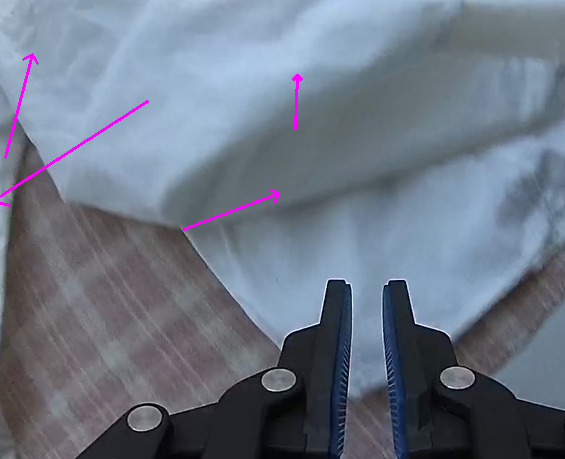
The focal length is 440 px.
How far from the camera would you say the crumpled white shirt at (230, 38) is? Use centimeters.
Around 18.9 centimetres.
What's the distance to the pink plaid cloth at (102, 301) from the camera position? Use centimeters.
It's about 22.8 centimetres away.
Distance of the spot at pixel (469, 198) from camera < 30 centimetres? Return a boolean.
true
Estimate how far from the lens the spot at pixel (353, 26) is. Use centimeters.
I'd estimate 17.5 centimetres.
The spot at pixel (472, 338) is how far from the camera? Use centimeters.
Looks like 19.9 centimetres.
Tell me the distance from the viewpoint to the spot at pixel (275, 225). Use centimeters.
Maybe 20.8 centimetres.
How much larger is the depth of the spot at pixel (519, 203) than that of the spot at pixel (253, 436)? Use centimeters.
The spot at pixel (519, 203) is farther by 12.0 centimetres.
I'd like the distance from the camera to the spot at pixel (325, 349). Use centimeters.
The spot at pixel (325, 349) sits about 9.6 centimetres away.
